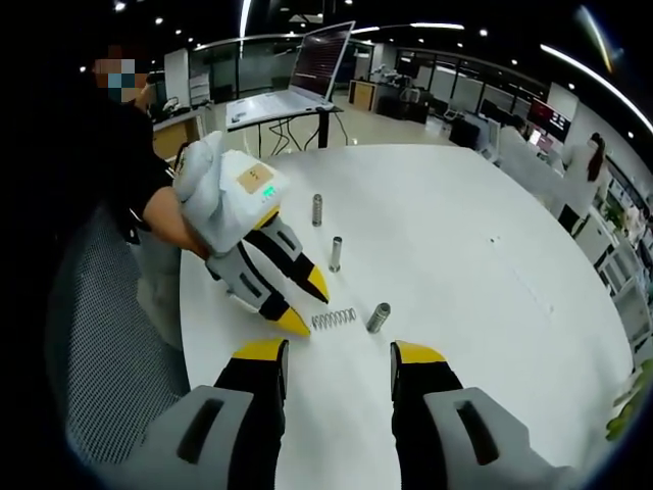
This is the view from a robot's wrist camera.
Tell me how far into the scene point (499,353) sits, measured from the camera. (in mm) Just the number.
222
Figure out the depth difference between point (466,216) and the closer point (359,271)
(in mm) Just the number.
124
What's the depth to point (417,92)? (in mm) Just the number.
3983
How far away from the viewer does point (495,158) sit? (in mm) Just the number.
1670
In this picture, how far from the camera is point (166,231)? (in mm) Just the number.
145
